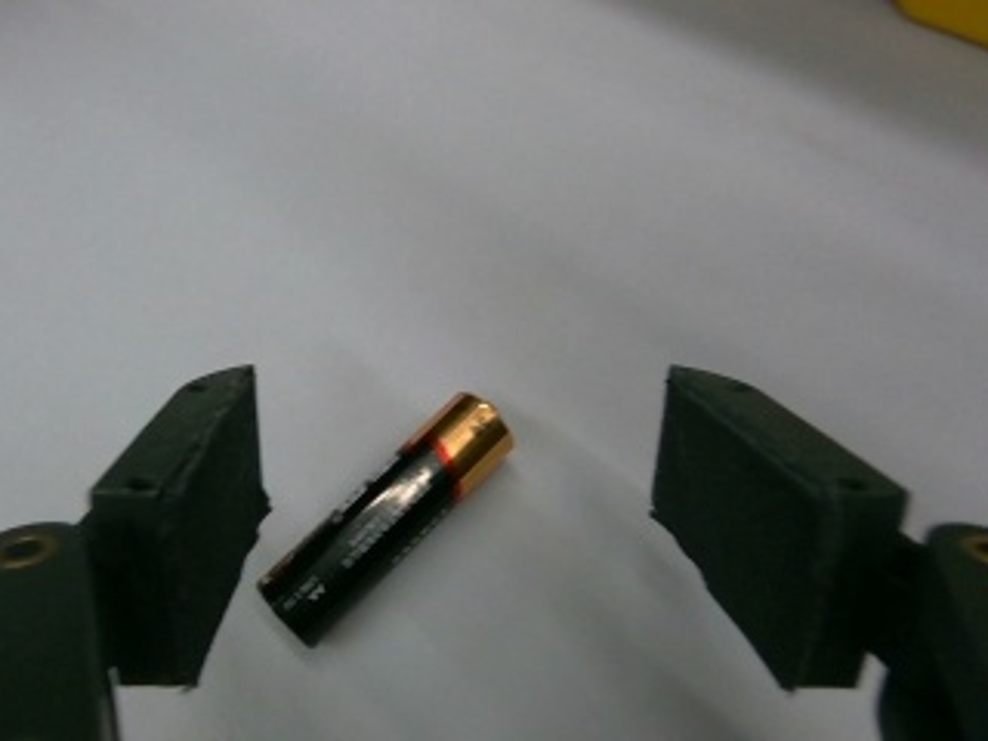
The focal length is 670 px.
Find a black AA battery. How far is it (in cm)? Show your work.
Location: (390, 517)
Endpoints: (279, 619), (495, 411)
Apparent size = √((495 - 279)² + (619 - 411)²) = 300 px
True size ≈ 4.9 cm
Depth = focal length × true size / apparent size = 670 × 4.9 / 300 = 10.9 cm
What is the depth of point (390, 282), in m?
0.148
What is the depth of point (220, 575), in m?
0.077
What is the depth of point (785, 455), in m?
0.070
